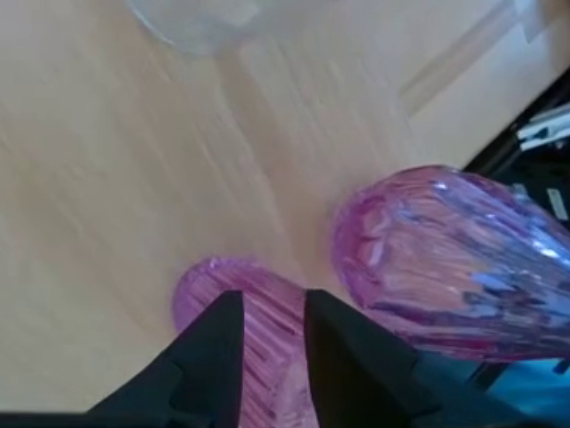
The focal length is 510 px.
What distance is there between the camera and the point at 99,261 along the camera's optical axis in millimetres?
149

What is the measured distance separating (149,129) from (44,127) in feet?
0.100

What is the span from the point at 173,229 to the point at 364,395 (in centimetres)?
10.2

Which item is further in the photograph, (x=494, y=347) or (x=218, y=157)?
(x=218, y=157)

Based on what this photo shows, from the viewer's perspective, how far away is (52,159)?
13.7 cm

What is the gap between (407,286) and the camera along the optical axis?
15.8cm

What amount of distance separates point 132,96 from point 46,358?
0.273 ft

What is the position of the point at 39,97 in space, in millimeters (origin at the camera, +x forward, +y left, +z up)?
(133, 68, 32)

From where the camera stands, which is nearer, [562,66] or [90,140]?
[90,140]

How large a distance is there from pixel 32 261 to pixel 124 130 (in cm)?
4.7

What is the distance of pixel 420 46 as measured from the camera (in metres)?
0.393

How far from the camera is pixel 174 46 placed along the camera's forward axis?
0.151 metres

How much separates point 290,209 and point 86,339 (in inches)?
3.20

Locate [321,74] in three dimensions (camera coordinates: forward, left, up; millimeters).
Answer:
(180, -12, 48)

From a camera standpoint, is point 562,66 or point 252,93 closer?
point 252,93

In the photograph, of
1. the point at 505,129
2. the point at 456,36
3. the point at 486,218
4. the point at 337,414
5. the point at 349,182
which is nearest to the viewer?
the point at 337,414

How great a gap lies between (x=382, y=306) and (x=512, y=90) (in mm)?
361

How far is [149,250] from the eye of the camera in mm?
157

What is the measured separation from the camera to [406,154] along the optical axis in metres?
0.206

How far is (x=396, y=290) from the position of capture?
0.523ft

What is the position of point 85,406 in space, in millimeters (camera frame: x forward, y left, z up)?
(154, 64, -61)

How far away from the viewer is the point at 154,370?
67 mm

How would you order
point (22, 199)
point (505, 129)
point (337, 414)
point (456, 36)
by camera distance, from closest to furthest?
1. point (337, 414)
2. point (22, 199)
3. point (456, 36)
4. point (505, 129)
